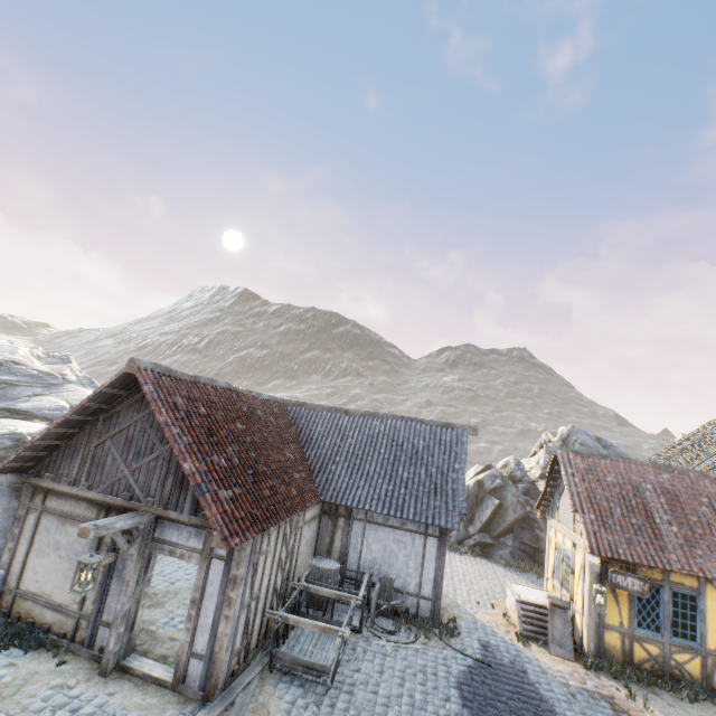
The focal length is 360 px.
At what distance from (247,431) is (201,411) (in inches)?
65.9

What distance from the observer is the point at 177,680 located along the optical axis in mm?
6781

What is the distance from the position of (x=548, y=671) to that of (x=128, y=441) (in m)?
12.0

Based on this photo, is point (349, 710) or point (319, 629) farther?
point (319, 629)

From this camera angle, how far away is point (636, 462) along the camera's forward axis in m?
12.6

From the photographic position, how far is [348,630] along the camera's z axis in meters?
7.77

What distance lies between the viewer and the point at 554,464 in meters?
13.6

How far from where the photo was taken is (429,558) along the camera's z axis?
1120cm

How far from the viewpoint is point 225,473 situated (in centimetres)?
762

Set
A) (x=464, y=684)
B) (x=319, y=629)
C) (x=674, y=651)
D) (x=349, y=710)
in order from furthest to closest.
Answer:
(x=674, y=651), (x=464, y=684), (x=319, y=629), (x=349, y=710)

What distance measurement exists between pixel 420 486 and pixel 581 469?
5.91 meters

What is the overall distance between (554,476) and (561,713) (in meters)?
7.37

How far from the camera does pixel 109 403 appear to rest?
806 cm

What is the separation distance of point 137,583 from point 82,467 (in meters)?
2.80

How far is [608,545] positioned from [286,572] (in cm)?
921

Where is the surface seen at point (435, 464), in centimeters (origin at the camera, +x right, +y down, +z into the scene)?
(264, 362, 1213)

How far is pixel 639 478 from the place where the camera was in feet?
39.7

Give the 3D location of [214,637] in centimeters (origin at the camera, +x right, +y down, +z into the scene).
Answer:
(-275, 534, 685)

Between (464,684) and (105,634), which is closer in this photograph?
(105,634)

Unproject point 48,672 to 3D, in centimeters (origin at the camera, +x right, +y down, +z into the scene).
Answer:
(-581, 592, 673)

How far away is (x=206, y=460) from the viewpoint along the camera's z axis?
736cm

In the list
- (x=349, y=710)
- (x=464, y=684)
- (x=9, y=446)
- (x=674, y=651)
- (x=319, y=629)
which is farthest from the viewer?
(x=9, y=446)

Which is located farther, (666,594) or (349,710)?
(666,594)
